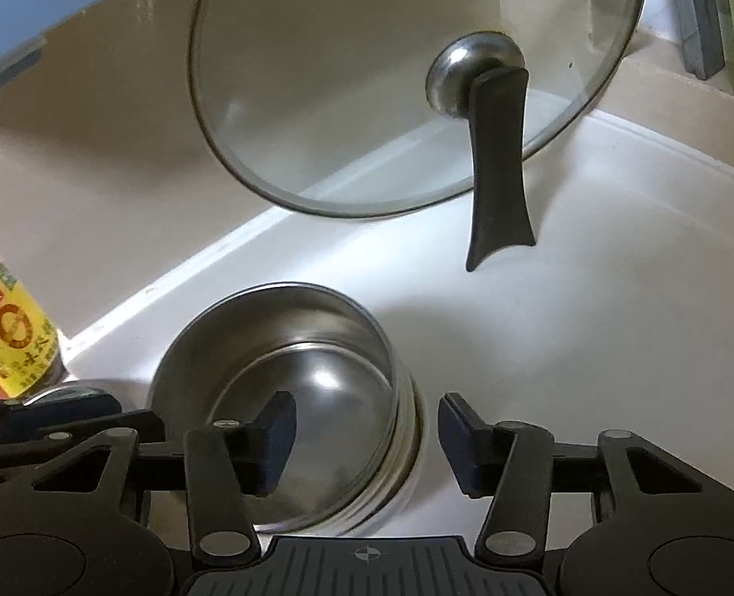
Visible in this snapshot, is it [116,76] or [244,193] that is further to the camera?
[244,193]

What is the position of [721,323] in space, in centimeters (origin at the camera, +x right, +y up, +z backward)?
(25.2, -1.9, -27.9)

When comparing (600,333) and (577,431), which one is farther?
(600,333)

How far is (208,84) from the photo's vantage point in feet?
0.829

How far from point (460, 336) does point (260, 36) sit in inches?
9.85

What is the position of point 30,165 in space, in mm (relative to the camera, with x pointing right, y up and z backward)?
(-215, 84, -248)

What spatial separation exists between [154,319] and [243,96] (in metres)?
0.179

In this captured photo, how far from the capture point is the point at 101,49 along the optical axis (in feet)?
0.778

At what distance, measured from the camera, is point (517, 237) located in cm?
36.1

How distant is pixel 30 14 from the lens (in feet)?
0.495

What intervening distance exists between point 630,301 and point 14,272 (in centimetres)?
43.7

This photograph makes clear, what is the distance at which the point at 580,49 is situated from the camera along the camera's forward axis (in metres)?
0.357

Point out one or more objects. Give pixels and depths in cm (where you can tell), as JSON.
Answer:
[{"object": "glass pot lid", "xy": [413, 32]}, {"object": "white counter", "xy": [596, 344], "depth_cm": 29.8}]

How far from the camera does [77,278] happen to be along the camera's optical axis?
307mm

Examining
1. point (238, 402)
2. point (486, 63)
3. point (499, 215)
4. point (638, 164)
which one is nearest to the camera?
point (238, 402)

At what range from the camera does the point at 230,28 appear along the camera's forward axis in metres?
0.251

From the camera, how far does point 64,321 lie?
316 mm

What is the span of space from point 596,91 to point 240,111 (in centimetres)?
29.8
